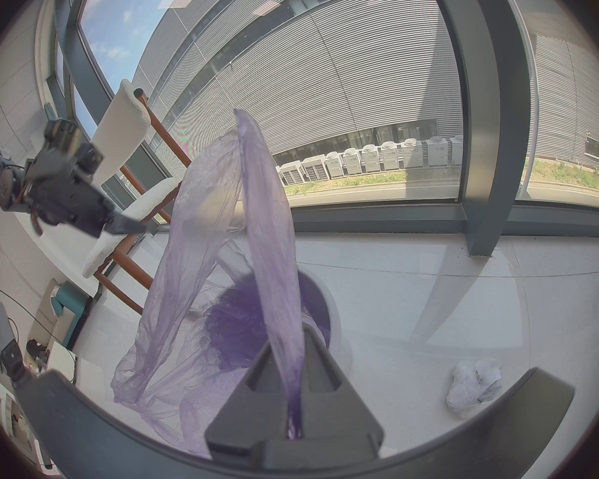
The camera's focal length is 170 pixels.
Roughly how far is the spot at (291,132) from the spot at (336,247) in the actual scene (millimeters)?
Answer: 399 mm.
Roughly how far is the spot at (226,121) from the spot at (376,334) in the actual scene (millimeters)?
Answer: 815 mm.
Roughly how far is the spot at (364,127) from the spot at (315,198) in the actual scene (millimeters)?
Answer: 316 mm.
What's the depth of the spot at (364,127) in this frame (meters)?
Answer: 0.402 m.
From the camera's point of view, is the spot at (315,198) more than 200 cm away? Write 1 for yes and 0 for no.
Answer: 0
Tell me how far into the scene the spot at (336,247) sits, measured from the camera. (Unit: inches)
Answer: 22.2 in.
